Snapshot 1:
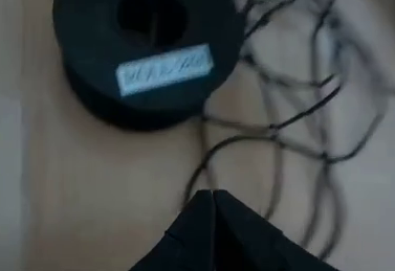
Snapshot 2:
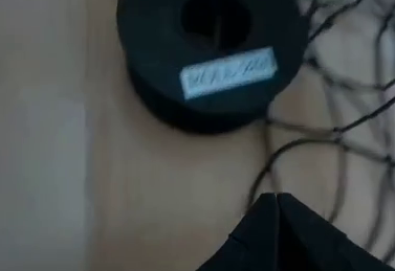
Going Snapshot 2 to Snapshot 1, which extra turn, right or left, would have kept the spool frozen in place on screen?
left
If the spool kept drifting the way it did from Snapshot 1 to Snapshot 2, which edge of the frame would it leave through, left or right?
right
